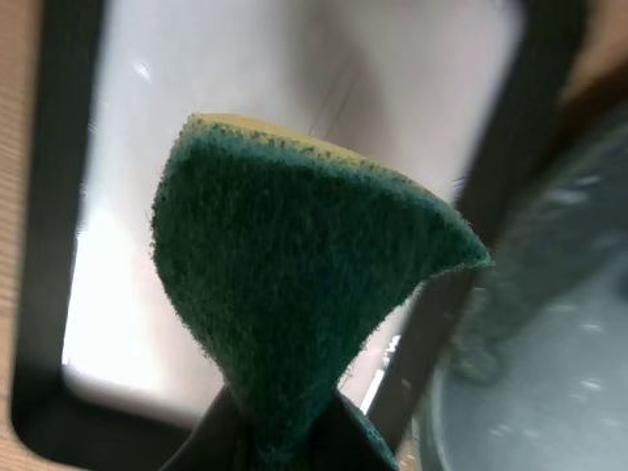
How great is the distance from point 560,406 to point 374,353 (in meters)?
0.109

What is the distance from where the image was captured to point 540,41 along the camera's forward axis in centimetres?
18.7

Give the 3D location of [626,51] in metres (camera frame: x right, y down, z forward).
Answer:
(0.134, -0.079, 0.193)

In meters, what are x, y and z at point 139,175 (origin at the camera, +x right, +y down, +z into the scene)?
(-0.084, -0.029, 0.199)

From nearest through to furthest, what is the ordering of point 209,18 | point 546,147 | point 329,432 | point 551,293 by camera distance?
1. point 329,432
2. point 209,18
3. point 546,147
4. point 551,293

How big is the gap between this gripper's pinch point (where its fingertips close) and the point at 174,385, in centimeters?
16.6

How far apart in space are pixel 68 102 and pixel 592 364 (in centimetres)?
28.8

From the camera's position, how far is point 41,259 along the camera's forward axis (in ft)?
0.596

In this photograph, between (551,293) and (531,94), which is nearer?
(531,94)

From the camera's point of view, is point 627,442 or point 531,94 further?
point 627,442

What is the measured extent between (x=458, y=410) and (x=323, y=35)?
0.209 metres

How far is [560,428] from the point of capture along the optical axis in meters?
0.250

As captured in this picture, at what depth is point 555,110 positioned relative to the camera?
198mm

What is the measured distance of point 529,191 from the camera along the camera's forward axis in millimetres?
206

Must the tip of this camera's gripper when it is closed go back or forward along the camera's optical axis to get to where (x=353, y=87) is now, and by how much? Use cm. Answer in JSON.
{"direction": "forward", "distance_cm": 9.6}

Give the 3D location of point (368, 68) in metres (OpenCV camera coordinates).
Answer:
(0.023, -0.073, 0.188)

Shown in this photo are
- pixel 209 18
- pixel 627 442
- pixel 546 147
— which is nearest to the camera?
pixel 209 18

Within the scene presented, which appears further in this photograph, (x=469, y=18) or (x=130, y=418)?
(x=130, y=418)

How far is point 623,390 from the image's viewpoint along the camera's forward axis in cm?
24.2

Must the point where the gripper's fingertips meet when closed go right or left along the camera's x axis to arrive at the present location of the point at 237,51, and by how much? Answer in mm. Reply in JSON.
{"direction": "left", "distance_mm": 25}

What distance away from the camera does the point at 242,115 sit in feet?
0.632

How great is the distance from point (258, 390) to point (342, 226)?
0.030 metres

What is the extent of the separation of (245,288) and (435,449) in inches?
9.27

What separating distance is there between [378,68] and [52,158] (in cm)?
14.5

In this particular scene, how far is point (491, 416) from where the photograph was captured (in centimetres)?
24.7

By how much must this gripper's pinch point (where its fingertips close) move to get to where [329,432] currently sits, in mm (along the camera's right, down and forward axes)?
(11, -3, -28)

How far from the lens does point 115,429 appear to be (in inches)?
9.14
